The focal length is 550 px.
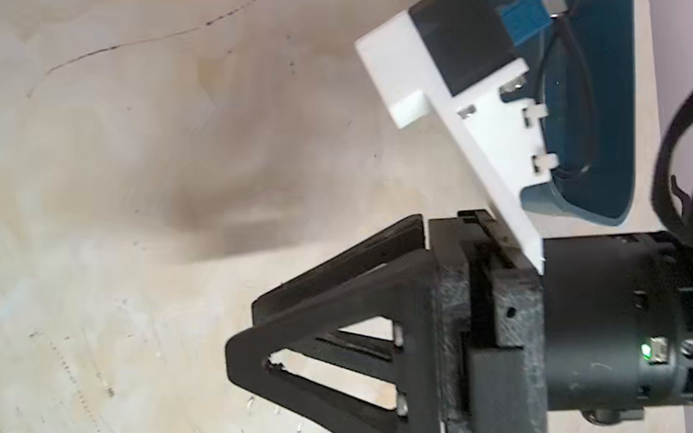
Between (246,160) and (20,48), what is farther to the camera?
(246,160)

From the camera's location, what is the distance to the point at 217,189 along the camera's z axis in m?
0.260

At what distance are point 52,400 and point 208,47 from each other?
15.4 cm

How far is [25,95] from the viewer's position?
20.7cm

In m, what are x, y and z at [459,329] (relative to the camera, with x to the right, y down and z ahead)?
(0.034, 0.031, 0.164)

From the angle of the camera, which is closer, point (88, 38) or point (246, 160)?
point (88, 38)

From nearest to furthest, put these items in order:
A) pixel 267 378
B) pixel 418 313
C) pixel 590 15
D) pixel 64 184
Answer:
pixel 418 313, pixel 267 378, pixel 64 184, pixel 590 15

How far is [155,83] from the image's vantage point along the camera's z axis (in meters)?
0.241

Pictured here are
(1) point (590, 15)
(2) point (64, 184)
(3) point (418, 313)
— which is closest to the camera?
(3) point (418, 313)

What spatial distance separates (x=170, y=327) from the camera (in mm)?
244

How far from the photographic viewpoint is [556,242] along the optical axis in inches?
7.72

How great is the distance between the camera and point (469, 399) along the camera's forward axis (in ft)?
0.526

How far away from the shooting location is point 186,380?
24.9 cm

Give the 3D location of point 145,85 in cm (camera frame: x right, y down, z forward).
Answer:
(-8.6, -5.4, 23.8)

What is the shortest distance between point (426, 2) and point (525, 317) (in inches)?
3.71

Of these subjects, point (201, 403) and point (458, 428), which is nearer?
point (458, 428)

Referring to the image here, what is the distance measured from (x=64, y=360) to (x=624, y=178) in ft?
1.393

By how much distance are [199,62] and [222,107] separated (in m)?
0.022

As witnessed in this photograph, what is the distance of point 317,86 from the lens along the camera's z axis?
0.305 m

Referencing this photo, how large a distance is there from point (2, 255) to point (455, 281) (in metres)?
0.160

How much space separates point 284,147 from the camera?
0.288 metres

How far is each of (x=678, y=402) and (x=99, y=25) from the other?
0.822ft

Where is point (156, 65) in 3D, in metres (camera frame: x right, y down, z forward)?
(-0.083, -0.063, 0.241)
